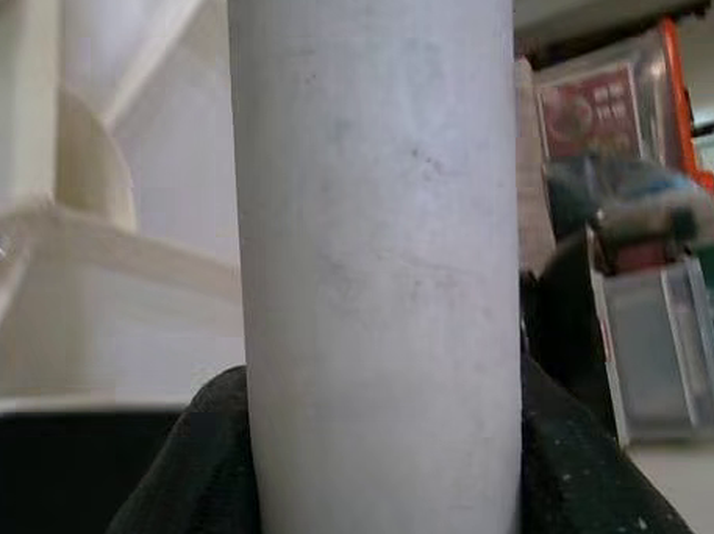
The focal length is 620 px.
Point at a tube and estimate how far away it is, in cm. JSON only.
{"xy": [372, 297], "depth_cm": 5.8}
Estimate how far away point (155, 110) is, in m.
0.21
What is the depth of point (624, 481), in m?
0.06
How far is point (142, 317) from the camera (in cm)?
18.6
